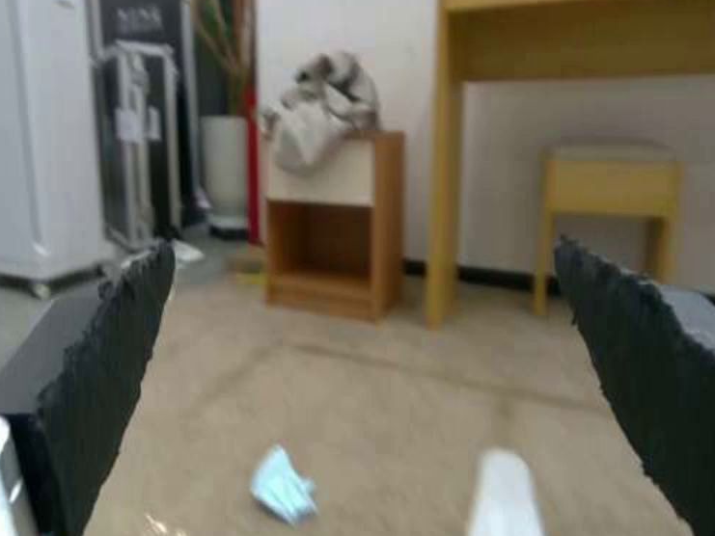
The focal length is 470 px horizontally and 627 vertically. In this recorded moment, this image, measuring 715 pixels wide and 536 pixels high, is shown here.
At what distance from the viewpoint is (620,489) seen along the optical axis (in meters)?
0.803

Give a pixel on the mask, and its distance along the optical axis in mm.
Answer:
[283,488], 748 mm

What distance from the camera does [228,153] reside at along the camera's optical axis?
229.2 centimetres

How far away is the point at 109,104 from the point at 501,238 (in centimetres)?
180.8

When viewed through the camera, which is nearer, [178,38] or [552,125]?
[552,125]

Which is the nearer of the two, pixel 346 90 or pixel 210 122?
pixel 346 90

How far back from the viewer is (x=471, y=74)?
5.258 feet

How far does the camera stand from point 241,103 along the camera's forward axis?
8.050 ft

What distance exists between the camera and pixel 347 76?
1.400 meters

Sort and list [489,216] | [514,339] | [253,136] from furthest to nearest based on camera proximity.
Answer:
[253,136], [489,216], [514,339]

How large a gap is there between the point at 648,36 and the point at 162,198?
1931mm

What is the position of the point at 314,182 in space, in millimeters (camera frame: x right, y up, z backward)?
(-133, 195, -1418)

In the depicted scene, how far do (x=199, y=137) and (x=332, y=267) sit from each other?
1.283m

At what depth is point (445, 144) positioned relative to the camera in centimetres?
134.6

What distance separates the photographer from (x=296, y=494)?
2.449 ft

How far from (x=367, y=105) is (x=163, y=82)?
123.6cm

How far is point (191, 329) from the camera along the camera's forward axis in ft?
4.508

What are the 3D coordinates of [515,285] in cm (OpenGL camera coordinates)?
(57.1, -4.8, -173.5)
